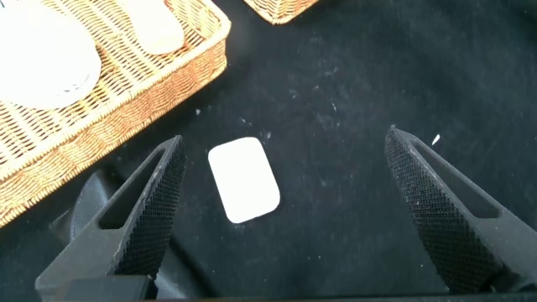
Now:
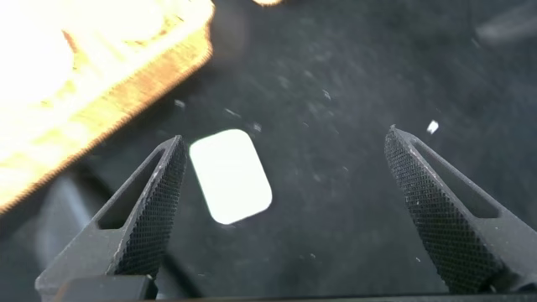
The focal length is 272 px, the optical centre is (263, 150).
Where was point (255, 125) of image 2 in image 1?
[267, 134]
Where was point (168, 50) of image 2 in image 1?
[190, 64]
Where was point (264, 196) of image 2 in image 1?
[273, 198]
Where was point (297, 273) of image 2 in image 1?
[304, 273]
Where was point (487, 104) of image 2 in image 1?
[489, 118]
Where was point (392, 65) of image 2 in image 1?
[396, 80]
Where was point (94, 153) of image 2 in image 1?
[120, 154]
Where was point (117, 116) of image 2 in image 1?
[141, 121]
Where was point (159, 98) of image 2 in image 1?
[180, 107]
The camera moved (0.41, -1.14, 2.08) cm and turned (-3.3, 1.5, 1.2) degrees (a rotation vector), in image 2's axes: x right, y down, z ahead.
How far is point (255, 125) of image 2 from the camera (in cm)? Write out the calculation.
Same point in image 1: (267, 134)
Lens distortion: small
Without the rotation = (267, 134) rotated by (3.3, -1.5, -1.2) degrees = (259, 118)
Disparity in y = 118 - 125 = -7 px, too small to triangulate
Depth: about 31.0 cm
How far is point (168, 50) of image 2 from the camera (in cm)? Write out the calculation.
Same point in image 1: (190, 64)
Lens distortion: small
Without the rotation = (190, 64) rotated by (3.3, -1.5, -1.2) degrees = (179, 47)
Disparity in x = 179 - 168 = 11 px
Pixels from centre = 179 - 263 = -84 px
Depth = (focal length * move right - pixels from centre * move ahead) / disparity = (272 * 0.41 - (-84) * 2.08) / 11 = (111.52 - (-174.72)) / 11 = 286.24 / 11 = 26.0 cm
